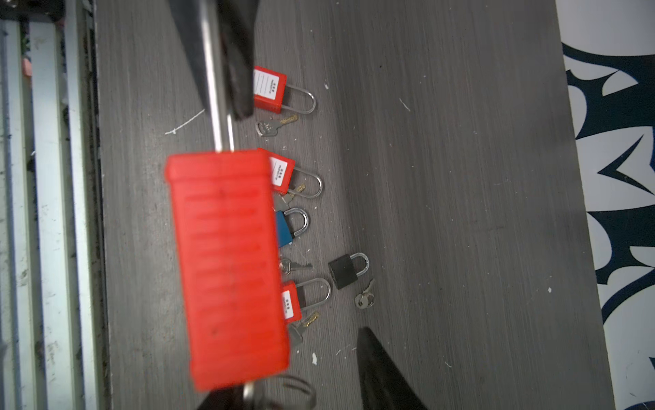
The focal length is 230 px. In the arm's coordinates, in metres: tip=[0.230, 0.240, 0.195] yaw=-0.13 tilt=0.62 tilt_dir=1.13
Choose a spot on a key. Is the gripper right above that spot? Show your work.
Key: pixel (248, 392)
Going straight down, the gripper lands at: (276, 271)
Offset right in the image: about -0.024 m
Offset up in the image: about -0.002 m
Image right, in the arm's axes = (cos(yaw), sin(yaw)) = (cos(-0.13), sin(-0.13)) = (0.992, -0.130)
Image up, in the arm's axes = (-sin(yaw), cos(yaw)) = (0.130, 0.992)
Move = offset right * image right + offset up * image up = -0.024 * (0.992, -0.130) + (-0.002) * (0.130, 0.992) = (-0.024, 0.001) m
New position = tip + move = (0.230, 0.240) + (-0.024, 0.001) = (0.206, 0.241) m
Length of the move = sqrt((-0.024)^2 + 0.001^2) = 0.024 m
Lined up (within 0.02 m)? 0.024 >= 0.02, so no
